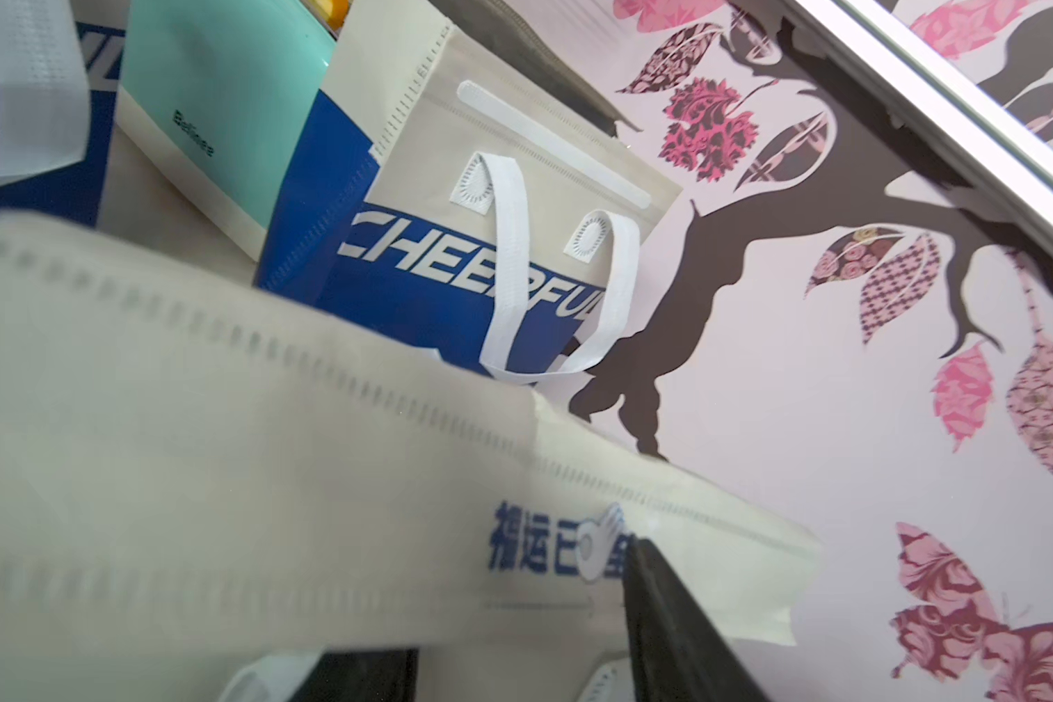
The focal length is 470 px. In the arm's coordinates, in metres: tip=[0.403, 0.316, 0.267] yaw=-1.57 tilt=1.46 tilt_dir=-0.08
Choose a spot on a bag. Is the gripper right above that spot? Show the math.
Bag: at (453, 177)
Going straight down, the gripper lands at: (514, 577)
Error right in the image ≈ -0.036 m
Error up in the image ≈ 0.180 m
Image right, in the arm's axes = (cos(yaw), sin(yaw)) = (cos(-1.57), sin(-1.57)) = (0.001, -1.000)
Image up, in the arm's axes = (-sin(yaw), cos(yaw)) = (1.000, 0.001)
Move = error right × image right + error up × image up = -0.036 × (0.001, -1.000) + 0.180 × (1.000, 0.001) = (0.180, 0.036) m
Target = tip + move = (0.403, 0.316) + (0.180, 0.036) = (0.583, 0.352) m
Length of the move = √(0.180² + 0.036²) = 0.184 m
Lined up (within 0.02 m)? 0.184 ≥ 0.02, so no
